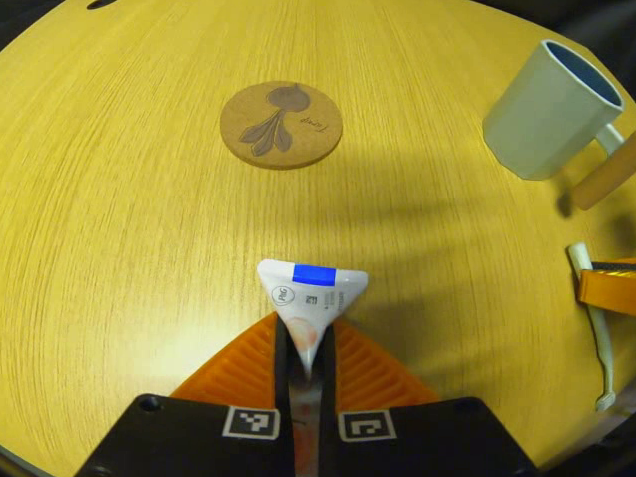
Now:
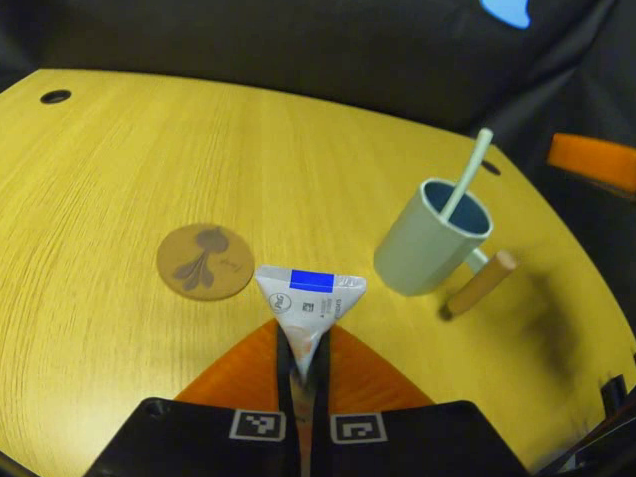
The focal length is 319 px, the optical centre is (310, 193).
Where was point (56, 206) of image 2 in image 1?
[101, 88]
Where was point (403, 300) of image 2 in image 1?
[519, 183]
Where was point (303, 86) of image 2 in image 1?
out of view
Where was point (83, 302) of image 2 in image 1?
[124, 183]
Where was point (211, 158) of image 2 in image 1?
[284, 26]
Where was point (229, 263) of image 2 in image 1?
[311, 122]
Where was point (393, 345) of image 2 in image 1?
[509, 238]
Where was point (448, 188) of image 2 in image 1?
[571, 54]
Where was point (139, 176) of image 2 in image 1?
[200, 47]
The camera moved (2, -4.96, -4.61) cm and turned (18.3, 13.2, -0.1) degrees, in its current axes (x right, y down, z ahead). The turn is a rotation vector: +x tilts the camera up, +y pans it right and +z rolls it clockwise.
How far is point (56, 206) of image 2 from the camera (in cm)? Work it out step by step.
In image 1: (101, 88)
Lens distortion: too large to triangulate
Depth ≈ 23.6 cm
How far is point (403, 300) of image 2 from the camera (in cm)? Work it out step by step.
In image 1: (519, 183)
Lens distortion: too large to triangulate
Depth ≈ 27.4 cm
